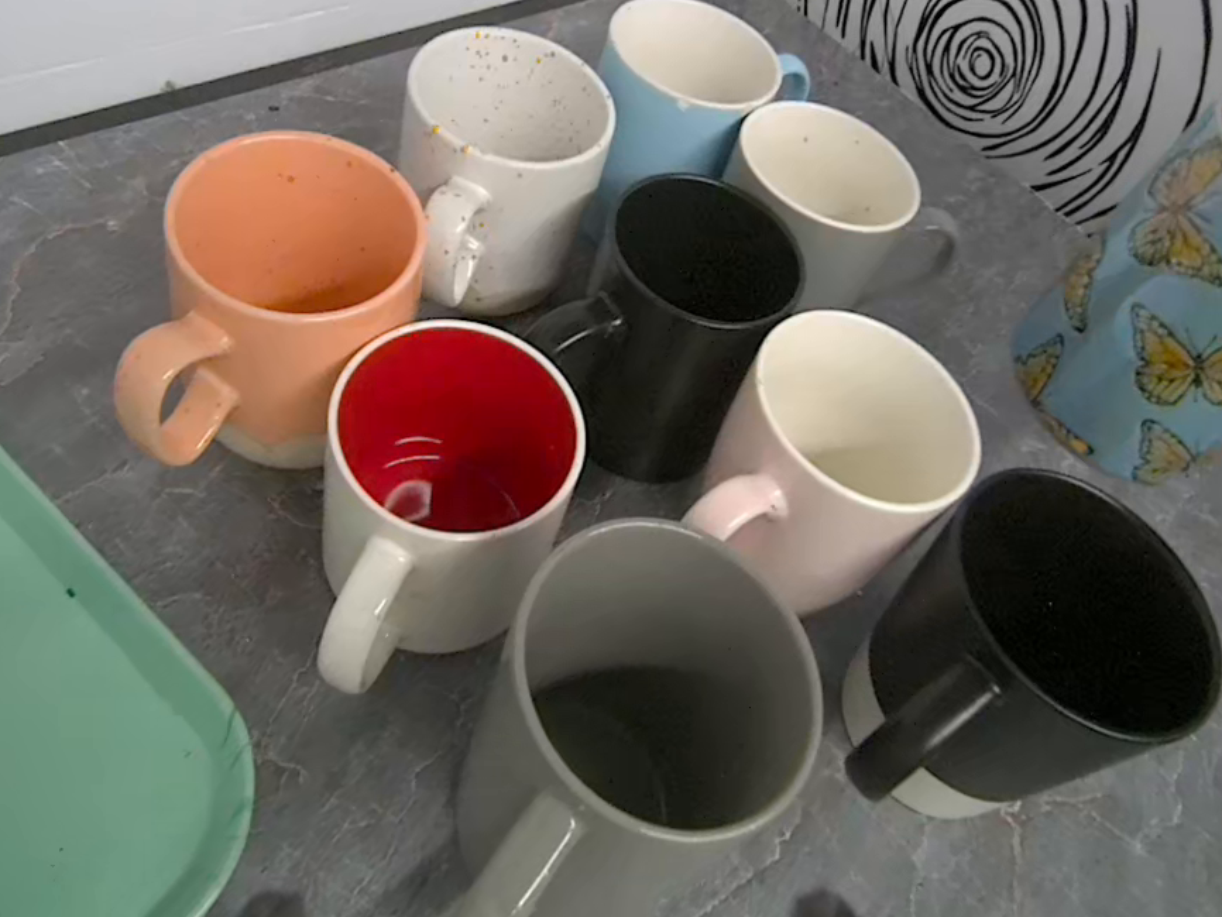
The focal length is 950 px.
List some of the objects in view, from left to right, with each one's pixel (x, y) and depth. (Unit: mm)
1. orange mug: [288, 253]; 379 mm
2. white speckled mug: [507, 137]; 445 mm
3. black mug: [692, 272]; 404 mm
4. pink mug: [844, 438]; 360 mm
5. white mug gray handle: [924, 251]; 554 mm
6. black mug: [1047, 636]; 342 mm

